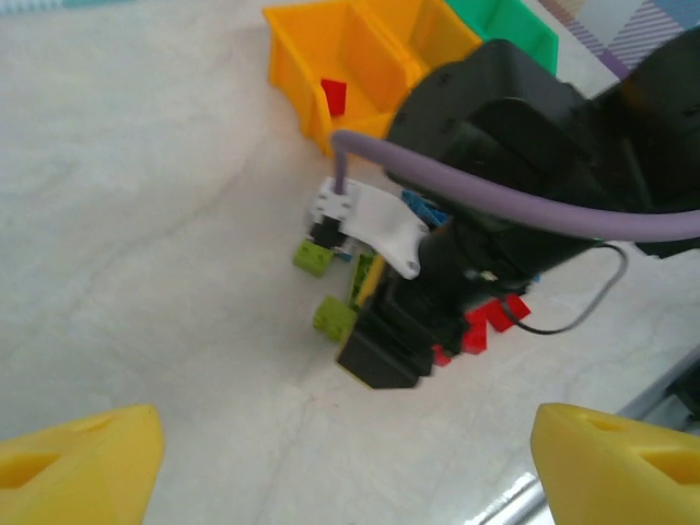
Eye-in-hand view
Point (403,79) or point (348,383), farther from camera? point (403,79)
Which of point (515,198) and point (58,459) is at the front, depth-wise? point (58,459)
Estimate how far from the lens point (415,458) is. (in cm) Number only. 35.7
Along the viewing direction, how far away is point (417,89), in cm? Number only. 19.7
What depth would a depth sensor at the camera report for point (643,469), in cm? Number only. 6.3
